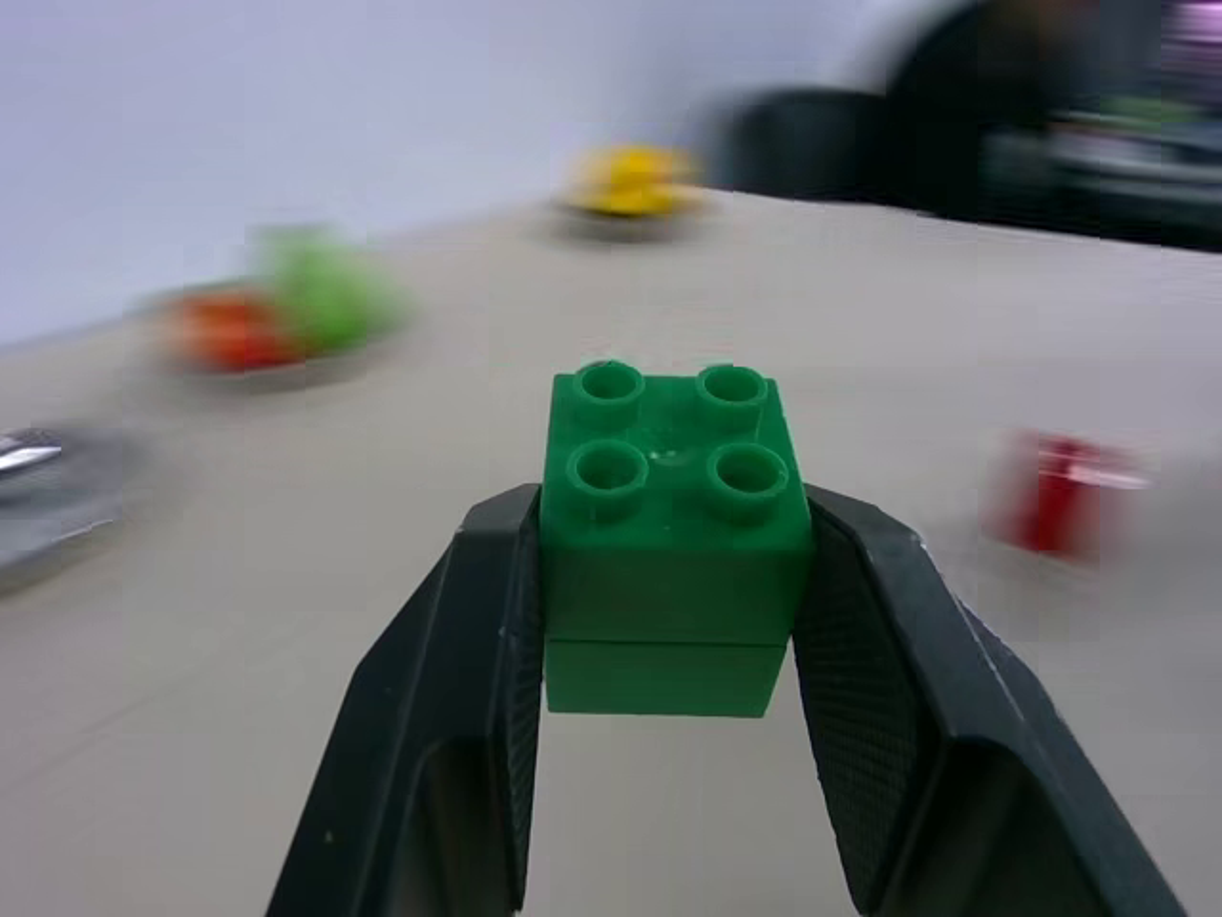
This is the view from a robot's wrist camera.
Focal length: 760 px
length of the green cube:
2 inches.
